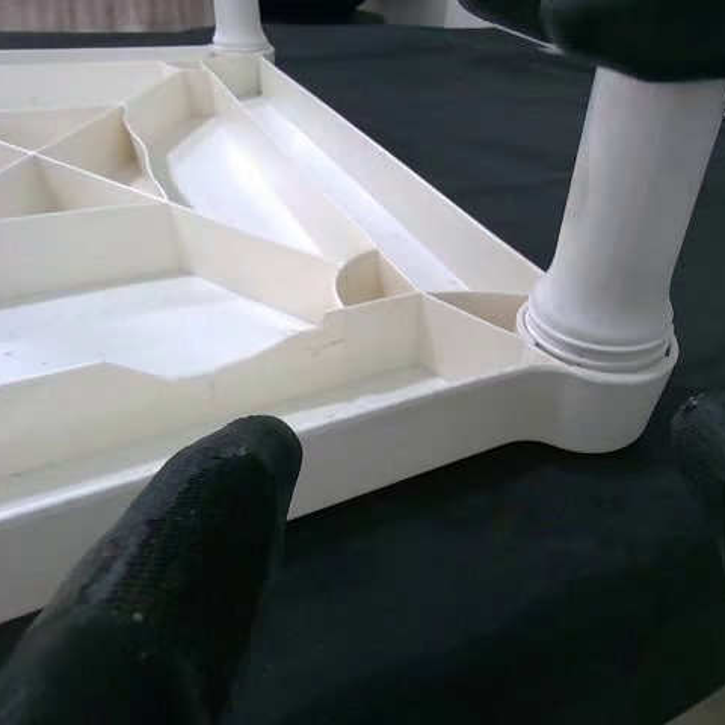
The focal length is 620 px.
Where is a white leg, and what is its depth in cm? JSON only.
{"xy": [240, 33], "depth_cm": 50.8}
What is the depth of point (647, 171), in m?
0.17
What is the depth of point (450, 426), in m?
0.20
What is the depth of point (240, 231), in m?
0.25
